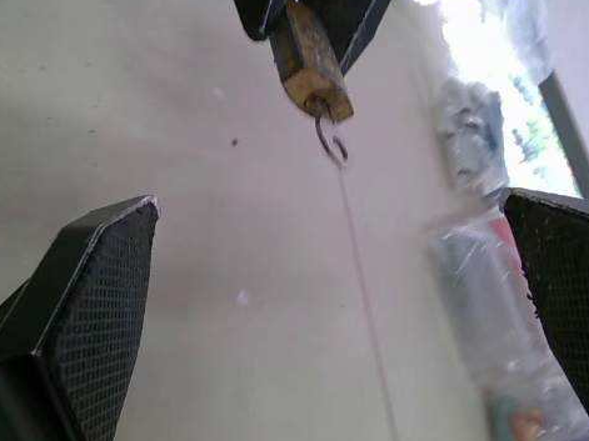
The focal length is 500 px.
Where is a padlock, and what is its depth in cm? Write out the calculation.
Location: (308, 56)
Opposite edges: (283, 11), (330, 120)
Span in the image = √((330 − 283)² + (120 − 11)²) = 119 px
Actual span ≈ 2.8 cm
Distance from the camera = focal length × actual span / span in the image = 500 × 2.8 / 119 = 11.8 cm
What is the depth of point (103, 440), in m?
0.069
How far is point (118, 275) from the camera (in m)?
0.078
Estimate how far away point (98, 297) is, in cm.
7.0
